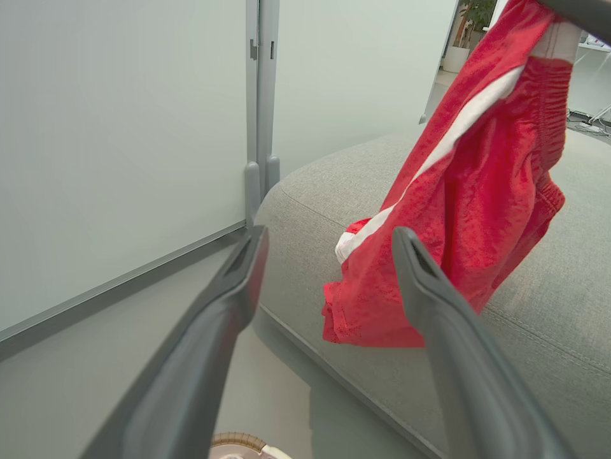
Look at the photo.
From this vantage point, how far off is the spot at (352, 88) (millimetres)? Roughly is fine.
Approximately 919 millimetres.
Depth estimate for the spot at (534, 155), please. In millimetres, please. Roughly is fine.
About 205 millimetres from the camera.
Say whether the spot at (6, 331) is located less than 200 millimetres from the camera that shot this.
No.
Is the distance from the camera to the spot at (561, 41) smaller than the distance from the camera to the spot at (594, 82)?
Yes.
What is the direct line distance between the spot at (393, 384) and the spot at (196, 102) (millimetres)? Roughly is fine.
Around 576 millimetres.
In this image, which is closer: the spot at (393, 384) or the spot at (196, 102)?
Should be the spot at (393, 384).
